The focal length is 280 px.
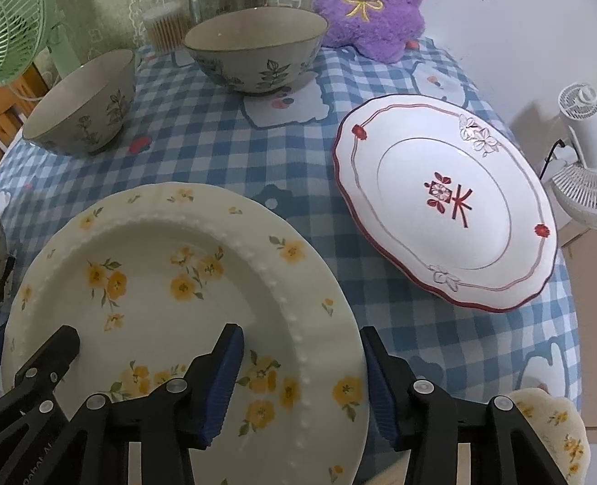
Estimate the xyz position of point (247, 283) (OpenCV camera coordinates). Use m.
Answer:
(-0.022, 0.018, 0.121)

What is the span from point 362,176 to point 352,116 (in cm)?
4.9

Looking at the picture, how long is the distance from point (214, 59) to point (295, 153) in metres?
0.099

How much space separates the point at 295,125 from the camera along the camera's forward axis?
21.8 cm

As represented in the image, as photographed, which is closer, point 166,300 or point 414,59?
point 166,300

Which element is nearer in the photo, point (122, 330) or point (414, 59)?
point (122, 330)

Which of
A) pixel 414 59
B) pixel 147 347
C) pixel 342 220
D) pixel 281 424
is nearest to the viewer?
pixel 281 424

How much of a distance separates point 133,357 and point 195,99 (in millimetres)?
238

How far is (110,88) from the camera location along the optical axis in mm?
157

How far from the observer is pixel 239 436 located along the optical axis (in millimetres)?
99

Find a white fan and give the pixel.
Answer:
(596, 162)

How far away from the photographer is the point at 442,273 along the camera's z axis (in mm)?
133

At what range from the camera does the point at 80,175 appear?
204 mm

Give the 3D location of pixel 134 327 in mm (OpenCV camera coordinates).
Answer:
(-88, 44, 126)

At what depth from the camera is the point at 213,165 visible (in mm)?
200

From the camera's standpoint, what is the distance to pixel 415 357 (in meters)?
0.139

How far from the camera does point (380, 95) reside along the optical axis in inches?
9.61

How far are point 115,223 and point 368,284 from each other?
0.148 m
